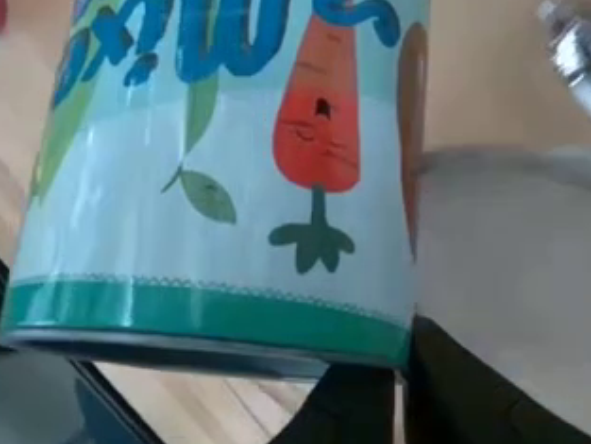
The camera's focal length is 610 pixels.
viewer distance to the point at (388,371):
8cm
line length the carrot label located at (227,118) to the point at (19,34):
27cm
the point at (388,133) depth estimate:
9cm
